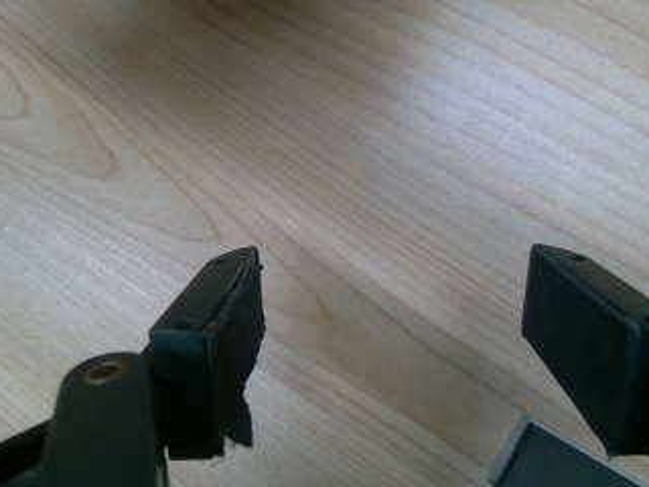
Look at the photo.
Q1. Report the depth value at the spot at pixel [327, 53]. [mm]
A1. The depth is 136 mm.

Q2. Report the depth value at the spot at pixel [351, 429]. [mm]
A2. The depth is 121 mm.

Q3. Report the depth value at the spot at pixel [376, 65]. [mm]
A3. The depth is 134 mm.

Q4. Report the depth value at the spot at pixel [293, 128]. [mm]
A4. The depth is 135 mm.

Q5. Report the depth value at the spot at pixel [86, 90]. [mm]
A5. The depth is 145 mm.

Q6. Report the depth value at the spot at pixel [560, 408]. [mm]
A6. The depth is 115 mm.

